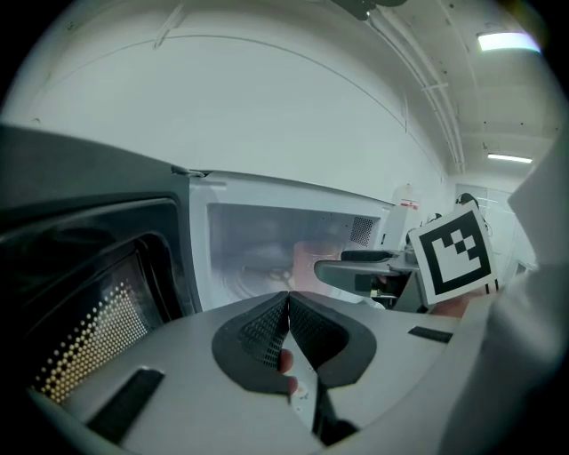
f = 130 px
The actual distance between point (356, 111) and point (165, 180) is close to 53.8 inches.
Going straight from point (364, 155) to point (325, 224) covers 38.6 inches.
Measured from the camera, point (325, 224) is 14.6 inches away.
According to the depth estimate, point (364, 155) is 37.2 inches from the camera.
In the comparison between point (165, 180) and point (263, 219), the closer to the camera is point (165, 180).
